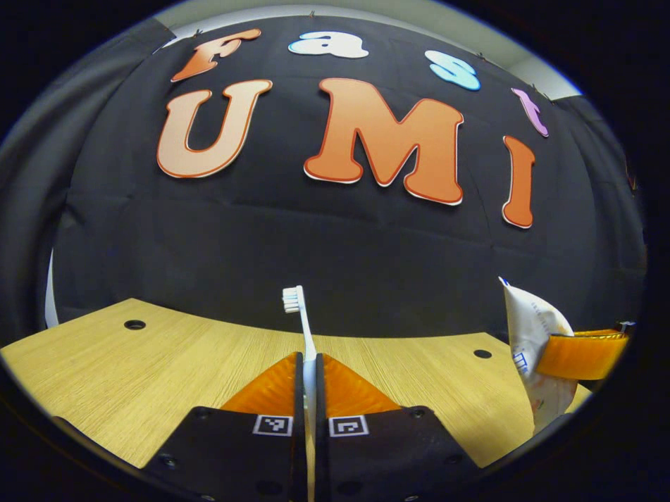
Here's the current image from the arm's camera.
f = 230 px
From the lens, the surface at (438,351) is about 50.1 cm away.
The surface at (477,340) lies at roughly 55.8 cm from the camera.
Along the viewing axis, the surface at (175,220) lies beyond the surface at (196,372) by 15.9 cm.
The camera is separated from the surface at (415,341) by 55.6 cm.
